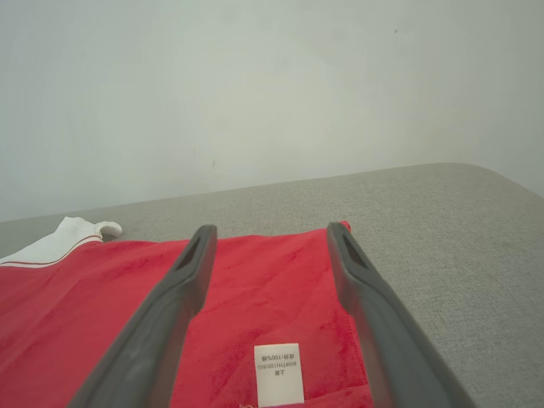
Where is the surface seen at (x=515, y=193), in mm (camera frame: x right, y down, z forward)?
(314, -14, 339)

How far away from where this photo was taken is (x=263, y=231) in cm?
31.3

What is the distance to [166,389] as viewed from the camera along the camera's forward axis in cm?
6.3

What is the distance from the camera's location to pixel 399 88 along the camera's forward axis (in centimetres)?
54.6

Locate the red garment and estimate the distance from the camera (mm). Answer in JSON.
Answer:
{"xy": [90, 317], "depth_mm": 233}

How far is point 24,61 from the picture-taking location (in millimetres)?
546

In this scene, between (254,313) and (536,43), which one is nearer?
(254,313)

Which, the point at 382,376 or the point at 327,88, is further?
the point at 327,88

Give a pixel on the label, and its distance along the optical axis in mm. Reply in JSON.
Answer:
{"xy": [277, 374], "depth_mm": 149}

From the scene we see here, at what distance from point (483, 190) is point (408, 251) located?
186mm

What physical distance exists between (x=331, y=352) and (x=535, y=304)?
6.16 inches

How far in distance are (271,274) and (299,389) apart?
0.349 feet

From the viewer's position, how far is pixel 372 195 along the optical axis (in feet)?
1.189

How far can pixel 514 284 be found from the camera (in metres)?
0.204

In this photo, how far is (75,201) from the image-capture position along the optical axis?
2.184ft

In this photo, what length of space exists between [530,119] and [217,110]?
0.645 meters

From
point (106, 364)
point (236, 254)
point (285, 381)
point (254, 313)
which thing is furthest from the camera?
point (236, 254)

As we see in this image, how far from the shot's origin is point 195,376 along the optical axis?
0.174m

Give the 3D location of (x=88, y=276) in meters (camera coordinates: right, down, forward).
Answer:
(-0.184, 0.072, 0.277)
